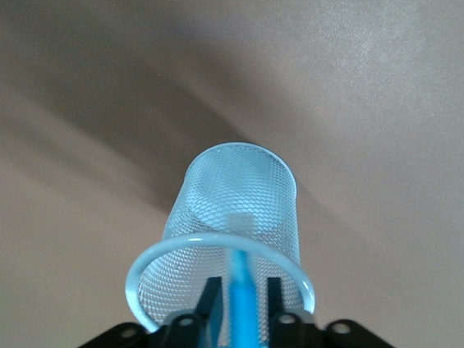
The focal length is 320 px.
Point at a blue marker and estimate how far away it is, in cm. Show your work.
Pixel: (241, 317)
Edge pixels: (229, 313), (257, 312)
Apparent size = √((257 - 229)² + (313 - 312)²) = 28 px
True size ≈ 1.2 cm
Distance = focal length × true size / apparent size = 320 × 1.2 / 28 = 13.7 cm
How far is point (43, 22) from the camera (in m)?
0.170
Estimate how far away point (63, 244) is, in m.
0.265
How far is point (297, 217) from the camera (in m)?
0.240
